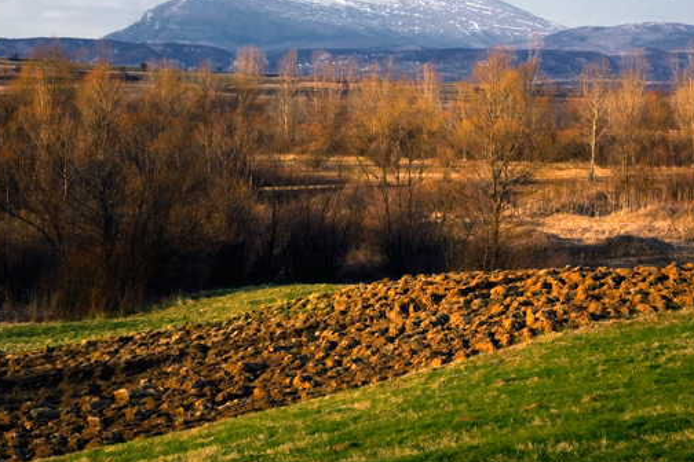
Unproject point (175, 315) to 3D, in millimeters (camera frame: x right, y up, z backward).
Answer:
(-6250, -3083, -29924)

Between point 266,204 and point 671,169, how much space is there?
1294 inches

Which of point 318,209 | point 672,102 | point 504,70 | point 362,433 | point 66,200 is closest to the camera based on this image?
point 362,433

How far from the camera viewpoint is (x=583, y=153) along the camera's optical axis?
72506 mm

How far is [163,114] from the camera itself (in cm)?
5732

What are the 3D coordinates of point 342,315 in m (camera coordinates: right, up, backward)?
(-0.13, -2.31, -22.37)

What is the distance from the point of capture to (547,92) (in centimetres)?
7890

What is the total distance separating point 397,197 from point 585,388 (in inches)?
1345

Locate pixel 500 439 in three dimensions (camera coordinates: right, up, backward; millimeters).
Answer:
(1997, -2709, -10641)

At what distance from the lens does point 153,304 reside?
114 feet

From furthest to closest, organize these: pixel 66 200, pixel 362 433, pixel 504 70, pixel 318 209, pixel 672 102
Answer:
pixel 672 102 > pixel 504 70 > pixel 318 209 > pixel 66 200 > pixel 362 433

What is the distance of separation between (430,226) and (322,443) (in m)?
32.3

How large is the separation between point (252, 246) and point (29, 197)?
443 inches

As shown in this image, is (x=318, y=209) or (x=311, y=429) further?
(x=318, y=209)

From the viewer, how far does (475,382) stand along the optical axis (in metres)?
14.3

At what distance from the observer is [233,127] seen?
1976 inches

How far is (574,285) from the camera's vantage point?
20245 mm

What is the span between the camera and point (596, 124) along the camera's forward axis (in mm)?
66912

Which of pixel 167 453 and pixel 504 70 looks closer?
pixel 167 453

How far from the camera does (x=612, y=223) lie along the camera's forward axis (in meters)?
49.3

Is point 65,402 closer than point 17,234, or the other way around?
point 65,402

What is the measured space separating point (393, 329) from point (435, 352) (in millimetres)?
2616

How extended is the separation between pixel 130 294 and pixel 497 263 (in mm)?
15795
